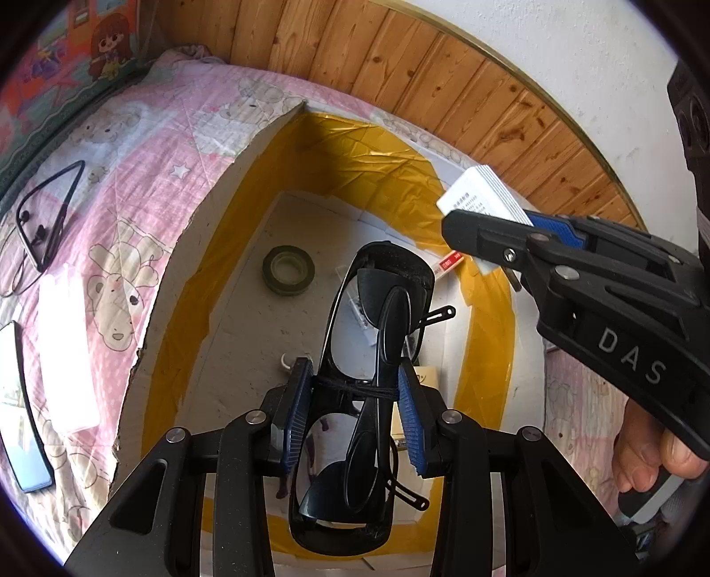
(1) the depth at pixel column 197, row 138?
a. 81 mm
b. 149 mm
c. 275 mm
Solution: c
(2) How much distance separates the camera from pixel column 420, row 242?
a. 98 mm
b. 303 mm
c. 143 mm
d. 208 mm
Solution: b
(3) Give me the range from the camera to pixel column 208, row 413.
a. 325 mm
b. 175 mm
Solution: b
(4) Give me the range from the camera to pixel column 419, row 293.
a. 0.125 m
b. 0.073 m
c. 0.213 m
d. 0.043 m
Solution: a
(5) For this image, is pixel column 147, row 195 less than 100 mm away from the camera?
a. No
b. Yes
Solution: a
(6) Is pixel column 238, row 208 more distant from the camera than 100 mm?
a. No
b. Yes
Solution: b
